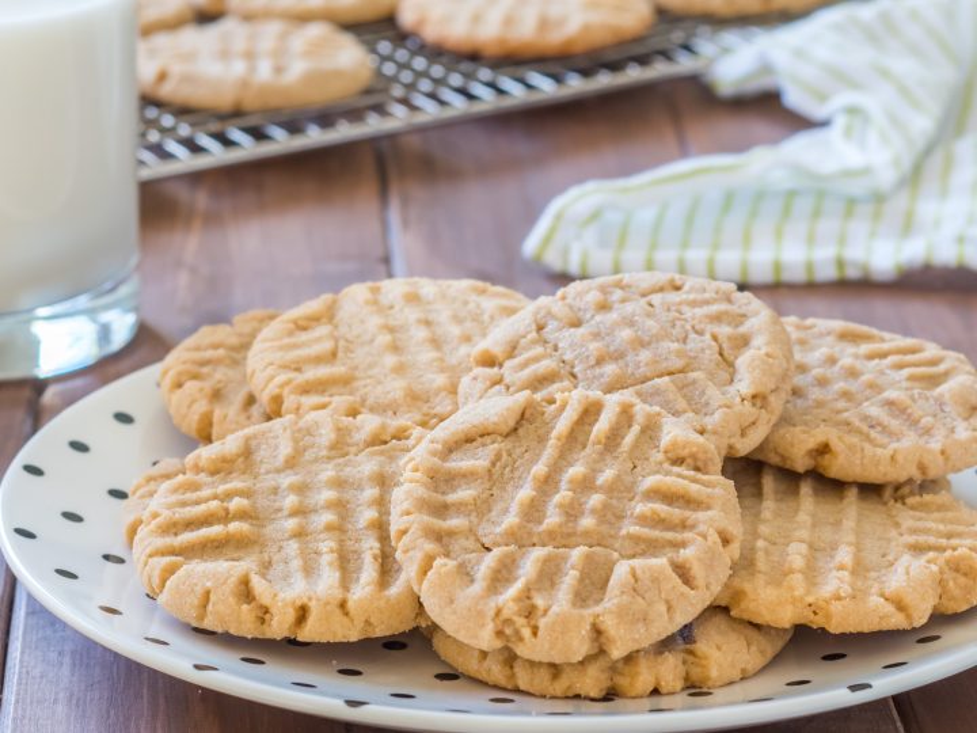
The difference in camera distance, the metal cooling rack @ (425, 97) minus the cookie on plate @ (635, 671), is 26.6 centimetres.
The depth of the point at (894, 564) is 46.3 centimetres.
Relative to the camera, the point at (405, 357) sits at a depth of 51.3 centimetres.
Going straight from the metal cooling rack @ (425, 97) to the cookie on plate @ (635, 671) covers 30.6 centimetres.
